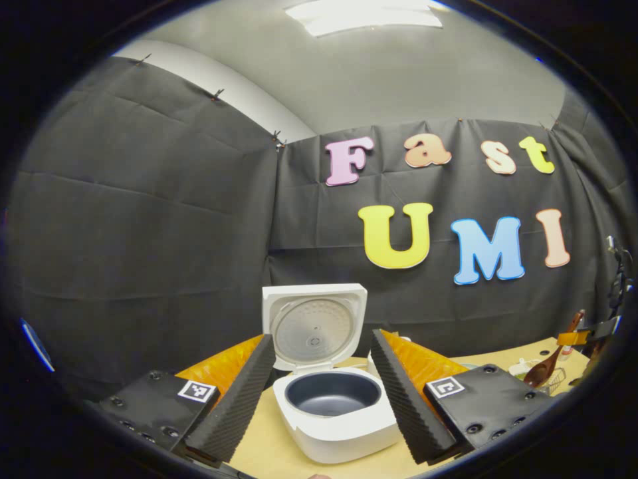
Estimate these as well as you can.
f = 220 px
Of the spot at 445,375 and the spot at 234,271, which lies nearer to the camera?
(A) the spot at 234,271 (B) the spot at 445,375
B
When you look at this photo, can you tell me which of the two, the spot at 396,110 or the spot at 241,154, is positioned farther away from the camera that took it?
(A) the spot at 396,110 (B) the spot at 241,154
A
Estimate depth: the spot at 399,172.
(A) 2.245 meters (B) 1.004 meters (C) 1.501 meters (D) 0.671 meters
B
